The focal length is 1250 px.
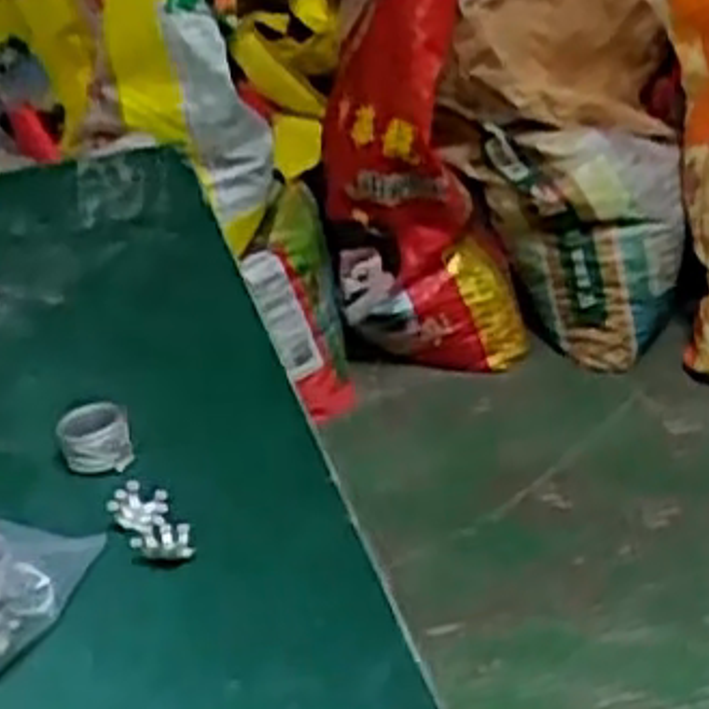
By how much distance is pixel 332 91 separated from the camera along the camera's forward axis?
6.262ft

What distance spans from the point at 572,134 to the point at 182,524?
1.427 m

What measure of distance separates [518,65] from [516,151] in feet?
0.382

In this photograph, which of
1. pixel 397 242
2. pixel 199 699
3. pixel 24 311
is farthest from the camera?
pixel 397 242

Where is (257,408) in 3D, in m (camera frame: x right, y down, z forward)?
(-0.042, 0.024, 0.562)

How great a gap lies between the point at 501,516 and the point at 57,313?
107.2 cm

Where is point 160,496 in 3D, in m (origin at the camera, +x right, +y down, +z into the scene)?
(-0.077, 0.057, 0.503)

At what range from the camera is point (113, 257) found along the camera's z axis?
2.232 ft

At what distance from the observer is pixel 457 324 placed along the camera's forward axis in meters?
1.850

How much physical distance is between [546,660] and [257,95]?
0.881 meters

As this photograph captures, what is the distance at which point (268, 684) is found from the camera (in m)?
0.430

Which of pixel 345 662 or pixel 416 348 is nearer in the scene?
pixel 345 662

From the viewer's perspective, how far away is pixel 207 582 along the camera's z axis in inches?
18.58

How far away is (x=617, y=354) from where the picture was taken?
6.097 feet

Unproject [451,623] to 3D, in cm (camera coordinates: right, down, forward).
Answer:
(11.4, 31.9, 145.6)

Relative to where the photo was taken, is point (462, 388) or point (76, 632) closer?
point (76, 632)

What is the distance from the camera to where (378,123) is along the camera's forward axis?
1690mm

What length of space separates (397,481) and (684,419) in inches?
17.16

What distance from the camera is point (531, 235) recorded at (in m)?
1.815

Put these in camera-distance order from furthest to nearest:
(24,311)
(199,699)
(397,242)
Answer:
(397,242)
(24,311)
(199,699)

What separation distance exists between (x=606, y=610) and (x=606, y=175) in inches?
26.49

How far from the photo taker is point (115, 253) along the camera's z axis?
68.3 centimetres

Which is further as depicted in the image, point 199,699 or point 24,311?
point 24,311
